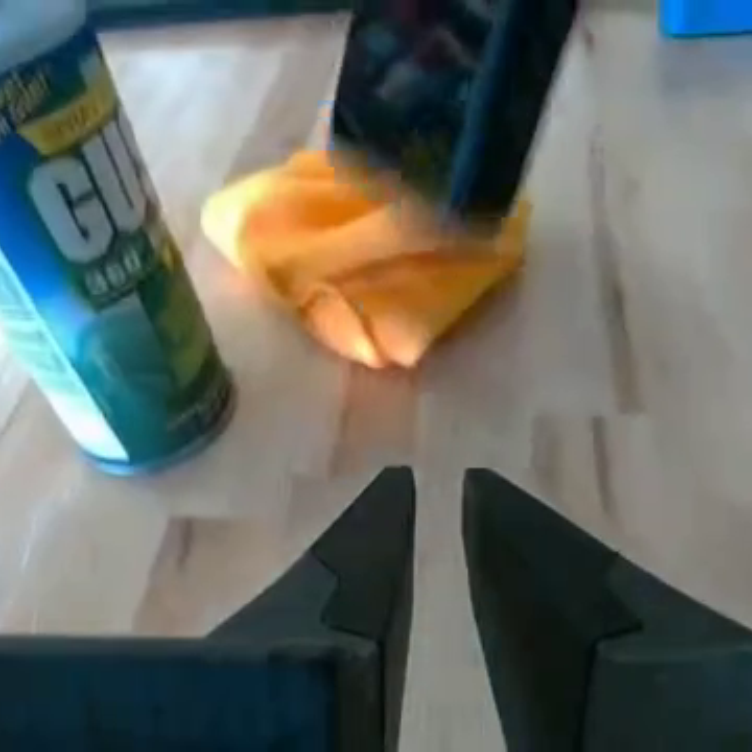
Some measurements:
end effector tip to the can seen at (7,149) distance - 0.142 m
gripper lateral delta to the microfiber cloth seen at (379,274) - 0.008 m left
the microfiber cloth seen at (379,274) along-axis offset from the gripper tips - 0.173 m
